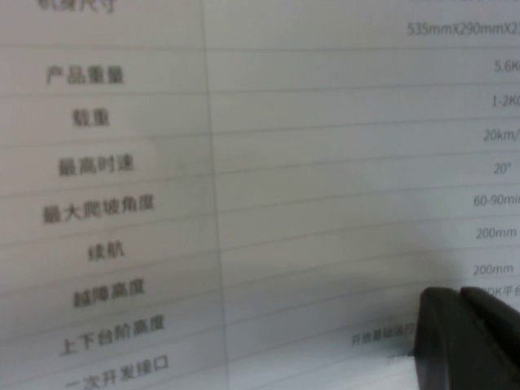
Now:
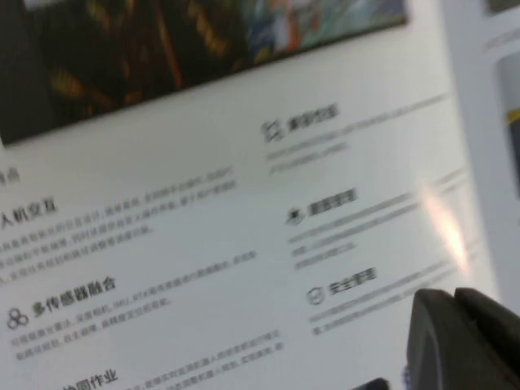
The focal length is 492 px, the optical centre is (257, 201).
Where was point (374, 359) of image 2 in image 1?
out of view
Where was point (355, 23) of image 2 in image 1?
out of view
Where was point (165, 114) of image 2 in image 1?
out of view
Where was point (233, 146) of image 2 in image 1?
out of view
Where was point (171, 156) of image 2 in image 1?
out of view
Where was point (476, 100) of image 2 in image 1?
out of view
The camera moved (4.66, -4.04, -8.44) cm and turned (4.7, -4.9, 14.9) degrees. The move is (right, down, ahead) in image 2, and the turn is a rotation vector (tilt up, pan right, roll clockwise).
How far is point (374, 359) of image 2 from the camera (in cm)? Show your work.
Same point in image 1: out of view, so can't triangulate
Depth by eye ~ 20.6 cm
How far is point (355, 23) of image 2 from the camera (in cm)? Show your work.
Same point in image 1: out of view, so can't triangulate
Depth by eye ~ 20.0 cm
